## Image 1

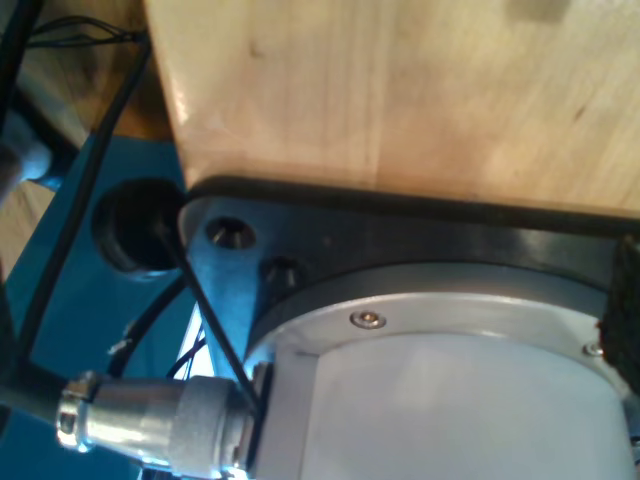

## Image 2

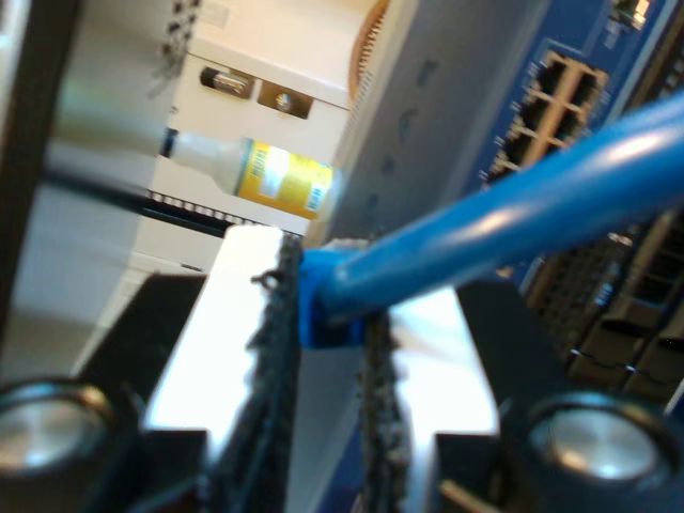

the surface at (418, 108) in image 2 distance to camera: 371 mm
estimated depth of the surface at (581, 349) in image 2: 295 mm
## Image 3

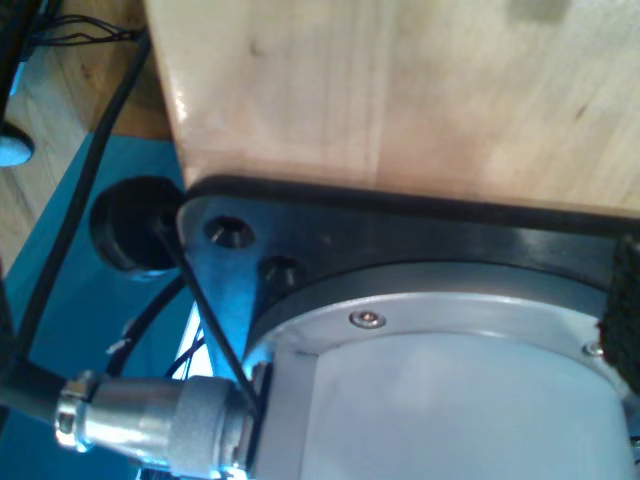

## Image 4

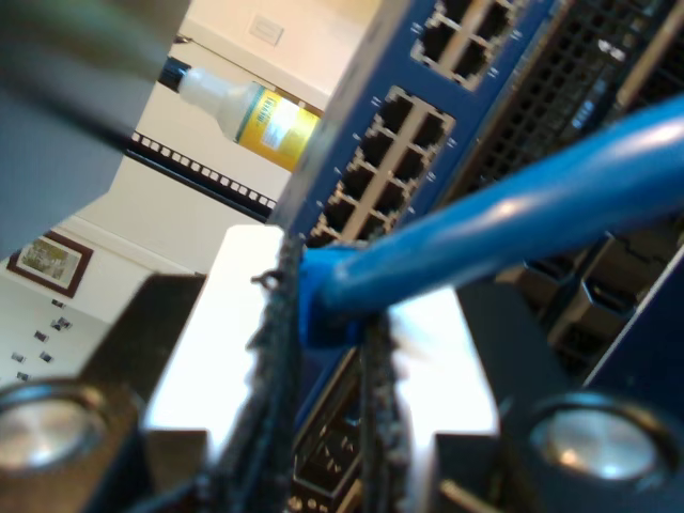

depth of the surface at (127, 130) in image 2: 388 mm
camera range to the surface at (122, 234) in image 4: 3236 mm
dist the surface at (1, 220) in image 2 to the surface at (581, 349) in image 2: 240 mm
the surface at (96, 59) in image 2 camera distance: 263 mm
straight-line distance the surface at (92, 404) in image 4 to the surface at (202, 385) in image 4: 12 mm
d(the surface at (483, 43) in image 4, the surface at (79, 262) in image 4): 3351 mm
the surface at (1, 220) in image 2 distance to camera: 226 mm
